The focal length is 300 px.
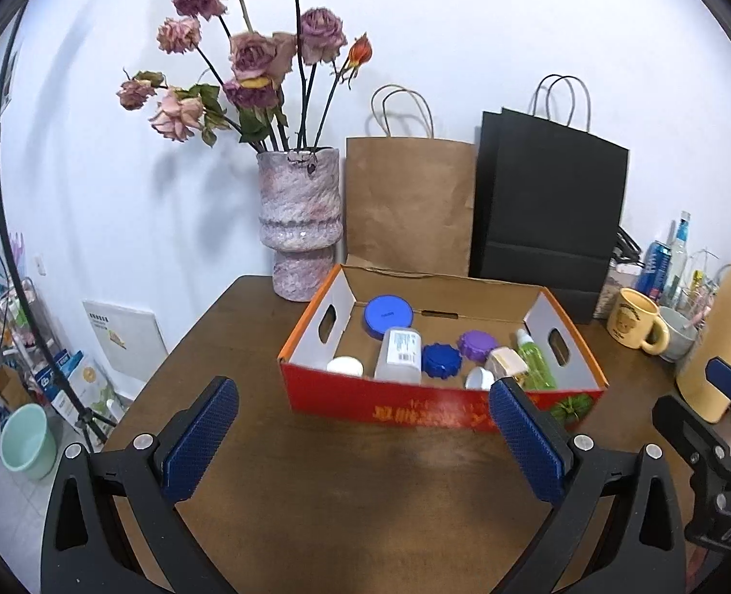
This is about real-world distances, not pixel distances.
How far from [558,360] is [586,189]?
25.9 cm

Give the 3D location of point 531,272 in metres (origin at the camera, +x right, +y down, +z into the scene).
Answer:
(0.257, -0.036, 0.409)

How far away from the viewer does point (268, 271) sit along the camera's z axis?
22.58 inches

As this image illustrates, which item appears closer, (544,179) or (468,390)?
(468,390)

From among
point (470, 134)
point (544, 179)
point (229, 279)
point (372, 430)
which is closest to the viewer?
point (372, 430)

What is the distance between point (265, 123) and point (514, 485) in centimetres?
50.3

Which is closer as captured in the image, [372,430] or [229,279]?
[372,430]

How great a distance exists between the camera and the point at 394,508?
0.196m

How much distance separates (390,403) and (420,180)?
31.7 cm

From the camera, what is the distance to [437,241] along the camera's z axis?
44.1 cm

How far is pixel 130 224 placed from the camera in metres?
0.546

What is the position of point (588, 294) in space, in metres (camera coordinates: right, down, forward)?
(0.388, -0.002, 0.410)

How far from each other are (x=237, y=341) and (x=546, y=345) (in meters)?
0.422

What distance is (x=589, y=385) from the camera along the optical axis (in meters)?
0.237

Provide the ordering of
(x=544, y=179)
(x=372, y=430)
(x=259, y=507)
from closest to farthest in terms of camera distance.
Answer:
(x=259, y=507) < (x=372, y=430) < (x=544, y=179)

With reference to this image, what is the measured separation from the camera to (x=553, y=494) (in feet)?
0.172

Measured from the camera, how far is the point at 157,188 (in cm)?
50.2

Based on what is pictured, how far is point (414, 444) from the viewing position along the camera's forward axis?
0.254 metres

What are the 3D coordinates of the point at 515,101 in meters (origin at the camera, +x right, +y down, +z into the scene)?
(0.255, -0.329, 0.374)

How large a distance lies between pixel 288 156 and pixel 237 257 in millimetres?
295

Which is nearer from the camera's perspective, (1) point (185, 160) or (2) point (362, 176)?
(2) point (362, 176)

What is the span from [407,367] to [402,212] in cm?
26.2

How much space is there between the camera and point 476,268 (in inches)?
17.19
